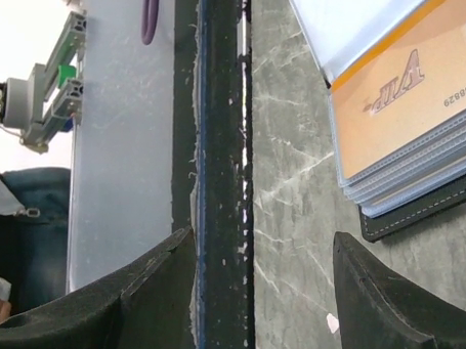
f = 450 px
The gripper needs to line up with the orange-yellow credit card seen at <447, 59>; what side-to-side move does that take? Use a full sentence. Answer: The lateral move that lines the hand up with the orange-yellow credit card seen at <447, 59> is 68 mm to the right.
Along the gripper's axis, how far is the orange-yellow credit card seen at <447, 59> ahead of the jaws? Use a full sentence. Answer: The fingertips would draw level with the orange-yellow credit card seen at <447, 59> after a forward move of 60 mm.
